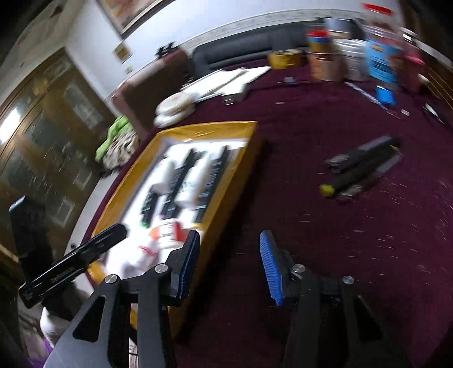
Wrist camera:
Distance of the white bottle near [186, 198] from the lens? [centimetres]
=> 23.2cm
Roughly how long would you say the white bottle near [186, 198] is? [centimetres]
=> 8.6cm
